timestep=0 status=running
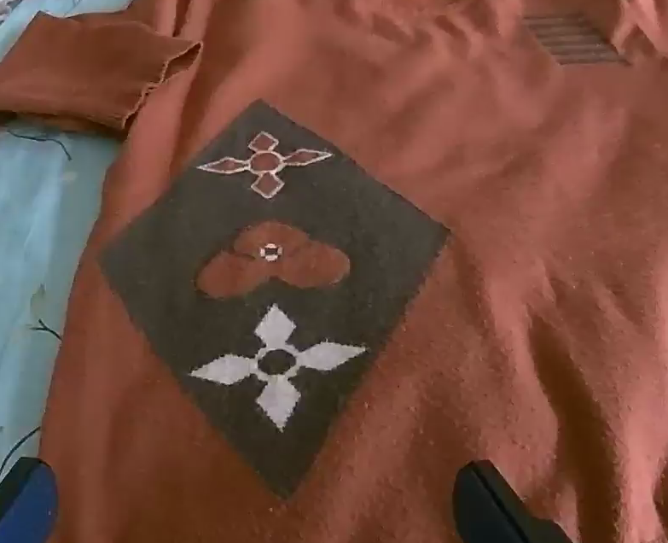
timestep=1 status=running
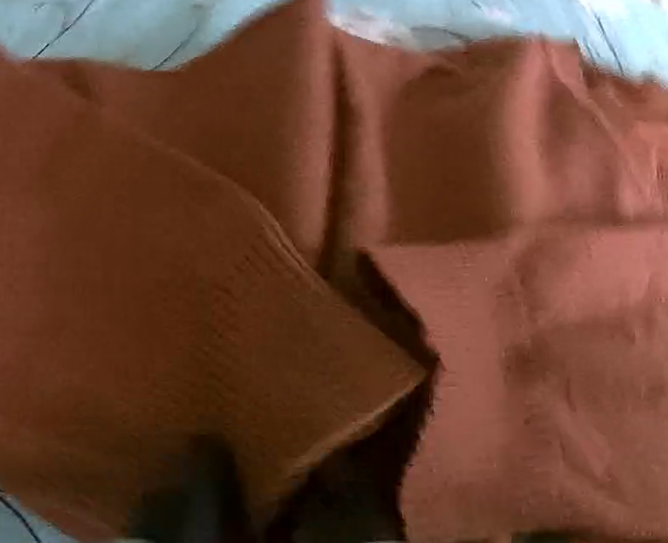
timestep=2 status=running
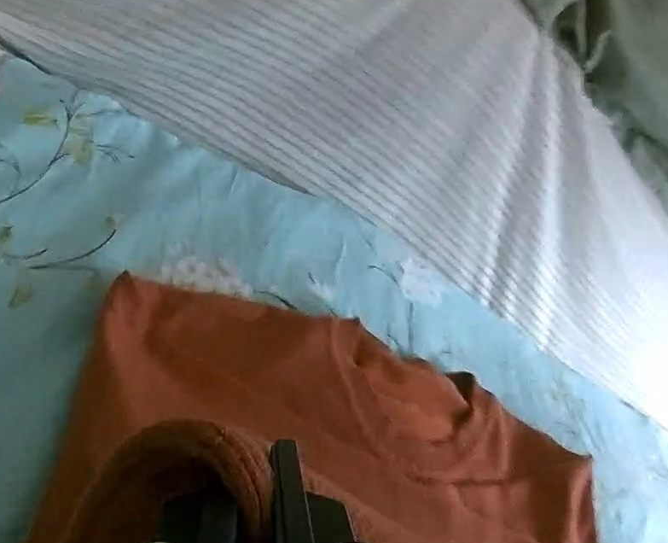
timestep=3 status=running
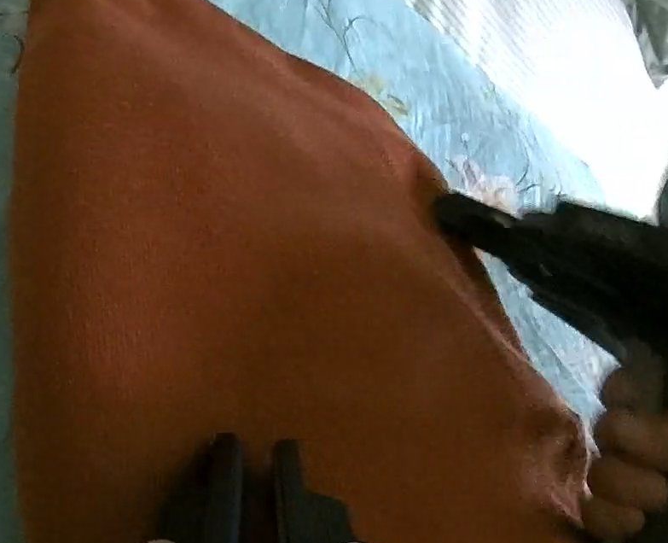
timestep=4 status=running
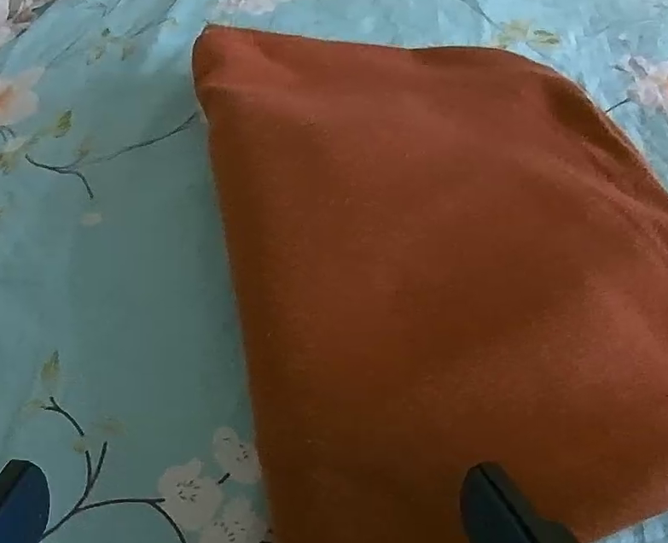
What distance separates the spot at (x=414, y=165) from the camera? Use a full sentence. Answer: The camera's distance to the spot at (x=414, y=165) comes out to 0.230 m.
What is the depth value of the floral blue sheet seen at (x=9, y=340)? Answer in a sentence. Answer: The distance between the lens and the floral blue sheet seen at (x=9, y=340) is 0.214 m.
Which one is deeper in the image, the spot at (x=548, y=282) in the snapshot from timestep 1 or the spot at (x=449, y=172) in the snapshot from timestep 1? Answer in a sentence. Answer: Between the spot at (x=449, y=172) in the snapshot from timestep 1 and the spot at (x=548, y=282) in the snapshot from timestep 1, the more distant from the lens is the spot at (x=449, y=172) in the snapshot from timestep 1.
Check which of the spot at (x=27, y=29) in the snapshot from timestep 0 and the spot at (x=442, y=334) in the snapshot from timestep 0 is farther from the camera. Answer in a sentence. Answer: Between the spot at (x=27, y=29) in the snapshot from timestep 0 and the spot at (x=442, y=334) in the snapshot from timestep 0, the greater distance from the camera belongs to the spot at (x=27, y=29) in the snapshot from timestep 0.
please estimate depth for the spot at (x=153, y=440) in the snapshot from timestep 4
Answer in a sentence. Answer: From the lens, the spot at (x=153, y=440) in the snapshot from timestep 4 is about 0.185 m away.
